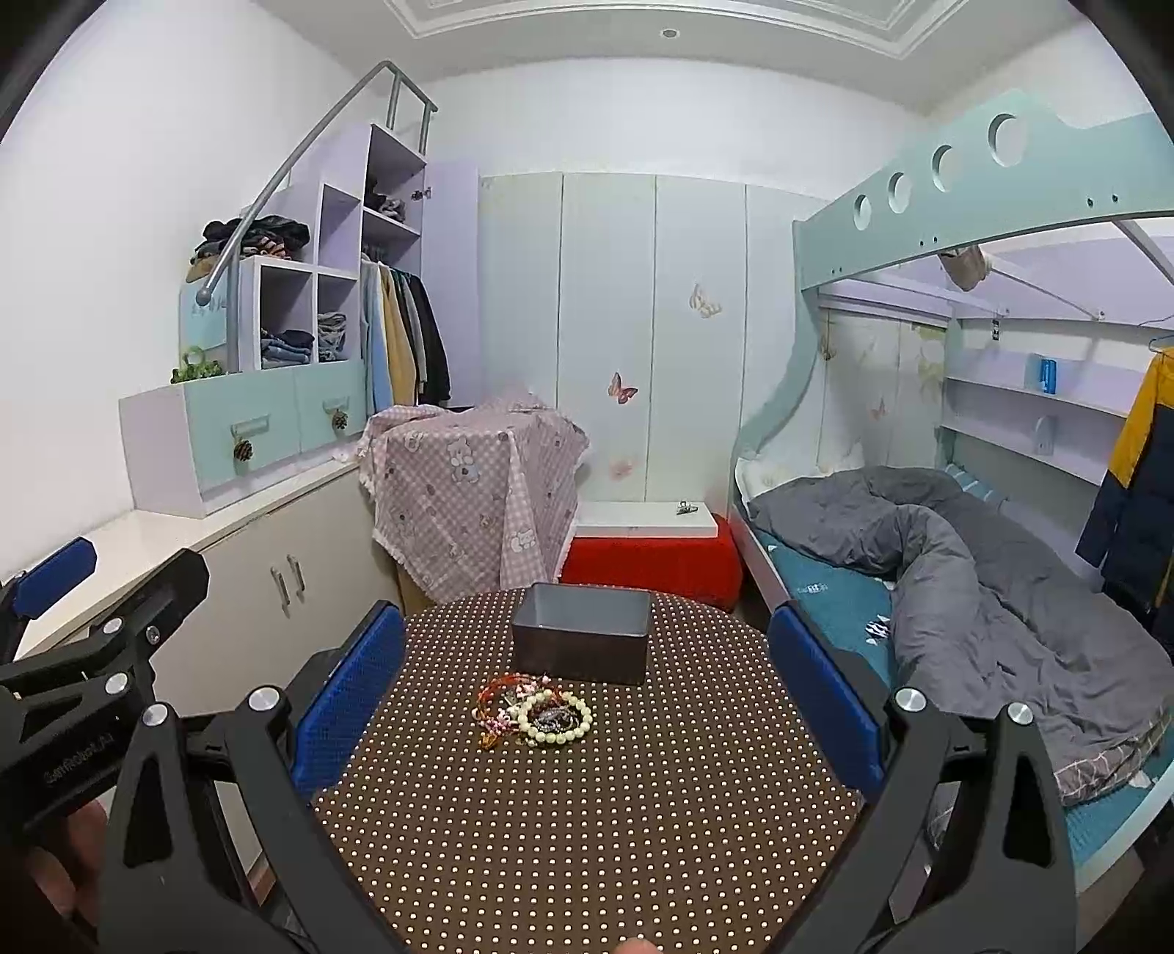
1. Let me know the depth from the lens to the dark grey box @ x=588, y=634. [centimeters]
Approximately 43.5 cm
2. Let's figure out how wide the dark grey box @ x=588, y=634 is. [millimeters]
Approximately 138 mm
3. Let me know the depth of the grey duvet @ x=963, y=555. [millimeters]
Approximately 787 mm
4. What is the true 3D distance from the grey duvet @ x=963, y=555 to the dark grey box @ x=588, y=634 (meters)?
Approximately 0.961 m
